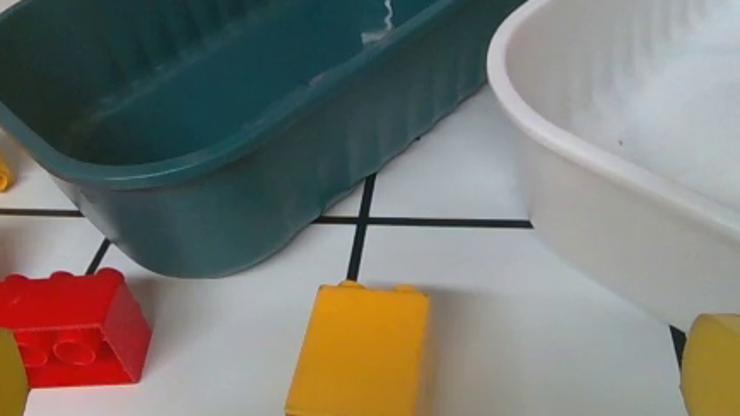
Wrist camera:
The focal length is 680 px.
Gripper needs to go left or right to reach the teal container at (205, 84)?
Left.
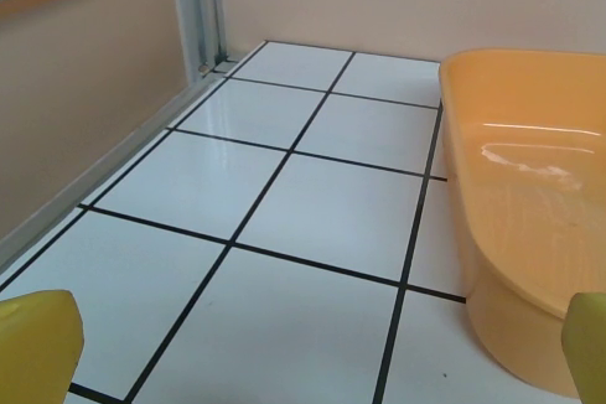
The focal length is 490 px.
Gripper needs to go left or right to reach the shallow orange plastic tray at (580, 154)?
Right.
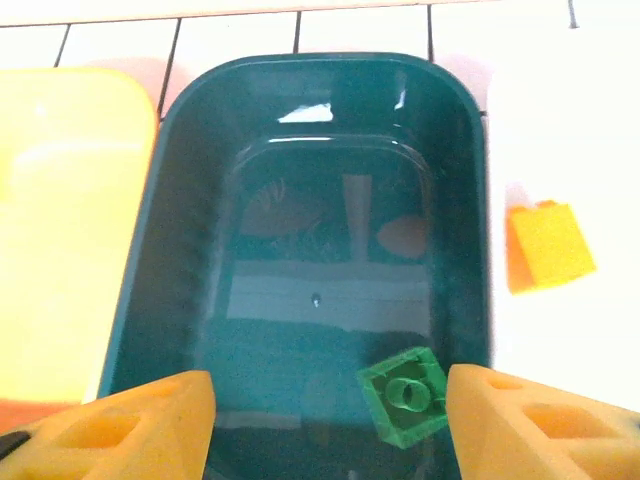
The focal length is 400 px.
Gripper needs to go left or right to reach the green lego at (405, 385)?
Right.
